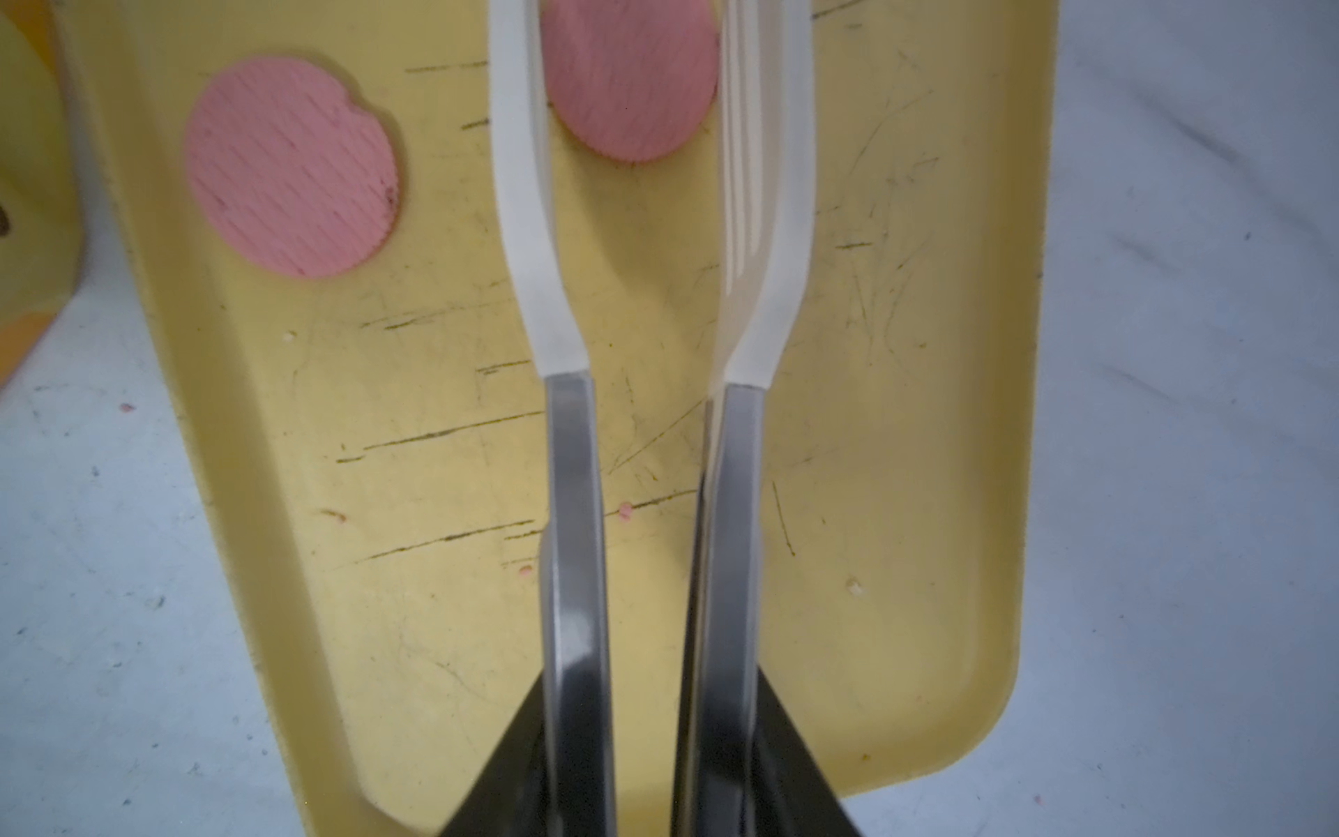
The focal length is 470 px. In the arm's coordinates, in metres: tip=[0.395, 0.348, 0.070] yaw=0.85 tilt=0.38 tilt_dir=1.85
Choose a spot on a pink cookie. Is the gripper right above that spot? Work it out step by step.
Pink cookie: pixel (290, 158)
Going straight down, the gripper lands at: (620, 577)
Offset right in the picture ≈ -0.075 m
Offset up in the picture ≈ 0.103 m
Picture right, in the arm's axes = (cos(yaw), sin(yaw)) = (cos(0.85), sin(0.85)) = (0.660, 0.751)
Picture up, in the arm's axes = (-sin(yaw), cos(yaw)) = (-0.751, 0.660)
Move = offset right × picture right + offset up × picture up = -0.075 × (0.660, 0.751) + 0.103 × (-0.751, 0.660) = (-0.127, 0.012) m
Target = tip + move = (0.395, 0.348) + (-0.127, 0.012) = (0.268, 0.360) m
Length of the move = √((-0.127)² + 0.012²) = 0.128 m
Lined up (within 0.02 m)? 0.128 ≥ 0.02, so no
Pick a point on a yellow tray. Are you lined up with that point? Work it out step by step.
Yellow tray: pixel (360, 393)
Going straight down, the gripper lands at: (620, 577)
Offset right in the picture ≈ -0.066 m
Offset up in the picture ≈ 0.052 m
Picture right, in the arm's axes = (cos(yaw), sin(yaw)) = (cos(0.85), sin(0.85)) = (0.660, 0.751)
Picture up, in the arm's axes = (-sin(yaw), cos(yaw)) = (-0.751, 0.660)
Move = offset right × picture right + offset up × picture up = -0.066 × (0.660, 0.751) + 0.052 × (-0.751, 0.660) = (-0.083, -0.015) m
Target = tip + move = (0.395, 0.348) + (-0.083, -0.015) = (0.312, 0.333) m
Length of the move = √((-0.083)² + (-0.015)²) = 0.084 m
Lined up (within 0.02 m)? 0.084 ≥ 0.02, so no
